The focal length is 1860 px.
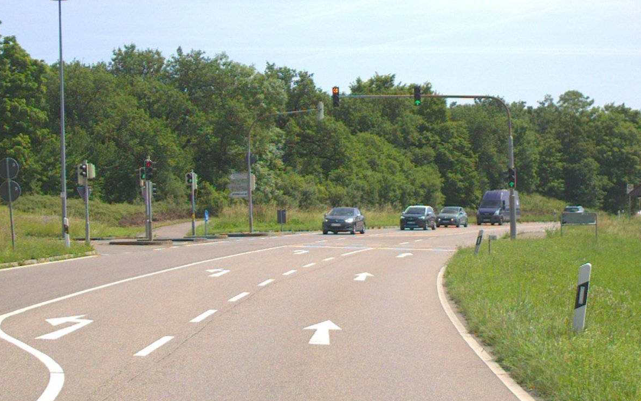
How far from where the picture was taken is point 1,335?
2214cm

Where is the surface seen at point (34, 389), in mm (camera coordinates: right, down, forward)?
(-2420, 1589, 15657)

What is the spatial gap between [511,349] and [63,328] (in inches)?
254

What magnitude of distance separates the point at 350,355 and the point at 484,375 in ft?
7.55

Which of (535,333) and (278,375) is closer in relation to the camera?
(278,375)

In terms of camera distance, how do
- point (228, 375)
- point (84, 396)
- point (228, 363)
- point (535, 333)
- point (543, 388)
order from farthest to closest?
point (535, 333), point (228, 363), point (228, 375), point (543, 388), point (84, 396)

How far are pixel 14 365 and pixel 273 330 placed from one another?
6.73m

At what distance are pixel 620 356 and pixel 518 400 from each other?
201 centimetres

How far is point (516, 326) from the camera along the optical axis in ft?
71.7

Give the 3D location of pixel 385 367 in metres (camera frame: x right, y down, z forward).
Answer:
(0.66, 1.68, 18.85)

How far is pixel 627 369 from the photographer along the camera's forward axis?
15.2 metres

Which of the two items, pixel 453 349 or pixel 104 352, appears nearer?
pixel 104 352

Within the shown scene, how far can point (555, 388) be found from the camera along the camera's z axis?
51.3ft

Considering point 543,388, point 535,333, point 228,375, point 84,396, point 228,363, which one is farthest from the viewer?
point 535,333

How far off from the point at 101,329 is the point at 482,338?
4884 mm

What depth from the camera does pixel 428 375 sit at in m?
17.8

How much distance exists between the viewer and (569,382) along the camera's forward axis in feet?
50.4

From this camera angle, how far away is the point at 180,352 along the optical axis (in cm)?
2024

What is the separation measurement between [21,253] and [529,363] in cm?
3132

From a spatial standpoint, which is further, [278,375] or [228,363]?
[228,363]

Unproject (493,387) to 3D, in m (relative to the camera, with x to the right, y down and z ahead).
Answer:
(1.57, 1.68, 16.78)

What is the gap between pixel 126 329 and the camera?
78.0 feet

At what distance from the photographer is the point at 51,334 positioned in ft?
73.6
